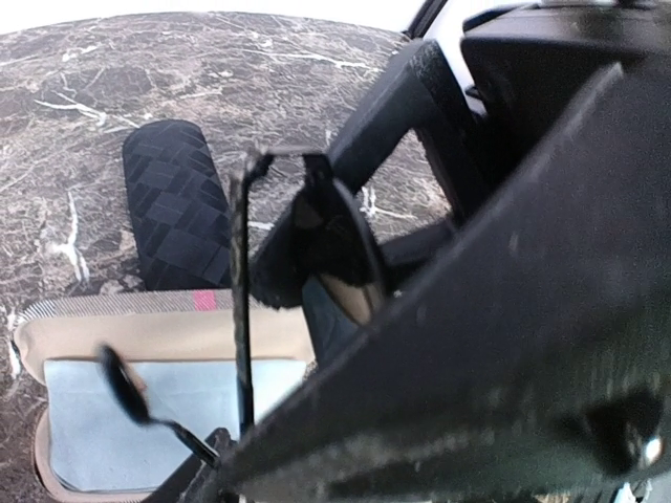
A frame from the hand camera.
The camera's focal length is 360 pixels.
Can you tell how much farther the camera is from the point at (117, 287) than from the dark lens at (338, 243)?
A: 8.8 cm
B: 6.2 cm
C: 17.2 cm
D: 12.3 cm
Answer:
D
Can you tell how far the point at (181, 186) is from the camera?
A: 11.2 cm
B: 35.5 cm
C: 20.0 cm
D: 63.1 cm
Answer:
C
Please tell me whether the point at (380, 220) or the point at (472, 206) is farther from the camera.
A: the point at (380, 220)
B: the point at (472, 206)
Answer:
A
Is it the point at (333, 39) or the point at (207, 407) that's farther from the camera?
A: the point at (333, 39)
B: the point at (207, 407)
Answer:
A
Under 20 cm from the camera, the point at (412, 200)?
A: Yes
B: No
Answer:
B
